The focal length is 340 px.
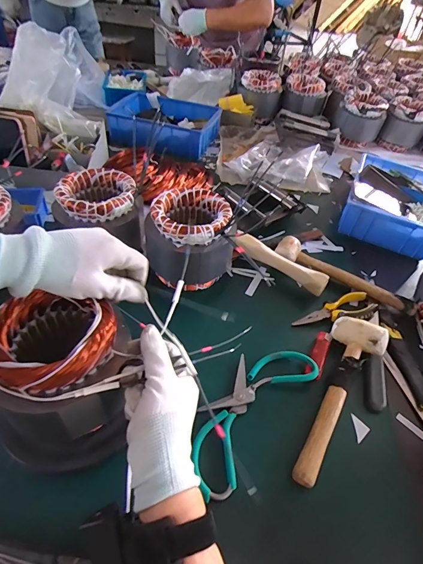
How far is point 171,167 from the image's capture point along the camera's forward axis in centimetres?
84.3

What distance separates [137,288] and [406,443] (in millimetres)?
395

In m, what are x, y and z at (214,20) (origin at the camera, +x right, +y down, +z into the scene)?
(0.011, -1.027, 1.317)

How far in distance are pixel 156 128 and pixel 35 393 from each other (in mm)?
780

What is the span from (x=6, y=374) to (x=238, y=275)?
416 millimetres

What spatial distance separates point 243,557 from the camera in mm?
328

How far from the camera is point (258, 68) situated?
1.168 meters

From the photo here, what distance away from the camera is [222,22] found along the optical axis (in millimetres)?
1336

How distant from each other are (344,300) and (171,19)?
56.98 inches

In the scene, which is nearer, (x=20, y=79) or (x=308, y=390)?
(x=308, y=390)

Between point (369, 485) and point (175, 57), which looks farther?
point (175, 57)

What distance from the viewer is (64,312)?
0.401 metres

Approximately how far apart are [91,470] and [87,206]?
370 mm

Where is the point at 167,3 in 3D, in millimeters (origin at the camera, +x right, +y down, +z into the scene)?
(-179, -1137, 1367)

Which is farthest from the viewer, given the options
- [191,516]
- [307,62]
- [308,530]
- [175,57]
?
[175,57]

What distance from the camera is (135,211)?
59.1cm

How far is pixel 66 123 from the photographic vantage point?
2.458 ft

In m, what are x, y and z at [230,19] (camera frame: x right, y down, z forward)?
(0.074, -1.036, 1.322)

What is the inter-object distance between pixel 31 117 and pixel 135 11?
201.4 cm

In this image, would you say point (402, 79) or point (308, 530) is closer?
point (308, 530)

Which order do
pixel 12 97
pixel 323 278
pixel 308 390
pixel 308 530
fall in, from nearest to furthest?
pixel 308 530 → pixel 308 390 → pixel 323 278 → pixel 12 97

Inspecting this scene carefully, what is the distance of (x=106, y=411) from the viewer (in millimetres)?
364

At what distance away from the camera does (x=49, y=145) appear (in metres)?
0.760
